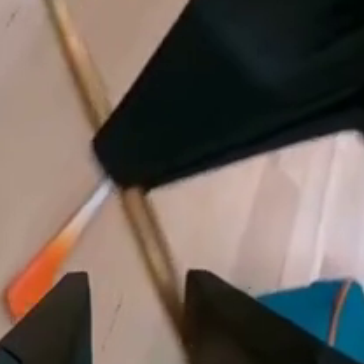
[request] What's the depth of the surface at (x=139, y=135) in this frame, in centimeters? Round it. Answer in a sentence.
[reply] The surface at (x=139, y=135) sits 12 centimeters from the camera.
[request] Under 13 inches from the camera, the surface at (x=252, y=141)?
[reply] Yes.
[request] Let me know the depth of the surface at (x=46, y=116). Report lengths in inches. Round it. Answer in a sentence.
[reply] The surface at (x=46, y=116) has a depth from the camera of 11 inches.
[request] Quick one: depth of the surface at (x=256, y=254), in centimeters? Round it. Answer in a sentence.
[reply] The camera sees the surface at (x=256, y=254) at a depth of 39 centimeters.
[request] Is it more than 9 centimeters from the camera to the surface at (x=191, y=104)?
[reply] Yes.
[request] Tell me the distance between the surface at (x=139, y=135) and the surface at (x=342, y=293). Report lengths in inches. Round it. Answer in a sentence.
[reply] The actual distance between the surface at (x=139, y=135) and the surface at (x=342, y=293) is close to 9 inches.
